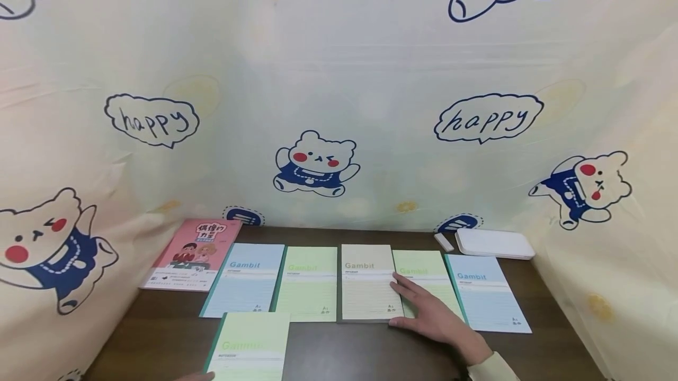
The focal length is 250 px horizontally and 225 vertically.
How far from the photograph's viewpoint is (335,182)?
1.968ft

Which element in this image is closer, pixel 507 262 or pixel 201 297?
pixel 201 297

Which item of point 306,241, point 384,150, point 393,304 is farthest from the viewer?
point 306,241

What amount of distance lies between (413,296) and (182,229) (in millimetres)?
672

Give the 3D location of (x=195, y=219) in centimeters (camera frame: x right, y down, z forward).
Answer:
(-46.8, 10.1, 76.0)

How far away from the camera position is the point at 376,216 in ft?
2.271

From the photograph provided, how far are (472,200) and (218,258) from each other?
0.696m

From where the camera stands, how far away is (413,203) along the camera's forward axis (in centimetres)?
65.8

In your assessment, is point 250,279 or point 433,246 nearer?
point 250,279

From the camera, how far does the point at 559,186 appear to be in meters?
0.606

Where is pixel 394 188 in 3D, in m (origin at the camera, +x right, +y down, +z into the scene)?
(0.112, -0.004, 0.607)

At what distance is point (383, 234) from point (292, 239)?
0.272 metres

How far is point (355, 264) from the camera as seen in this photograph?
2.123ft

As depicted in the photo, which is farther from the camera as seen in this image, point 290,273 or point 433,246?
point 433,246

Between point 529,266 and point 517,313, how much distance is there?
0.607 feet

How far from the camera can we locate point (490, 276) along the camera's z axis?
2.195ft

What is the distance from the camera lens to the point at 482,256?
71.1 centimetres

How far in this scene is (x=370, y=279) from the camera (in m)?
0.609

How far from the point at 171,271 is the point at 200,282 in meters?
0.090

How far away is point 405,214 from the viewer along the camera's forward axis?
0.692 m

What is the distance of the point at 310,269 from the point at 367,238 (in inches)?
7.46

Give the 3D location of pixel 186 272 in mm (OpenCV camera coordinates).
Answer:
(-405, 231, 624)

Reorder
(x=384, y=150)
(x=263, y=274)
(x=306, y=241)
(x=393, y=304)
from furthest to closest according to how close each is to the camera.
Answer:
1. (x=306, y=241)
2. (x=263, y=274)
3. (x=393, y=304)
4. (x=384, y=150)
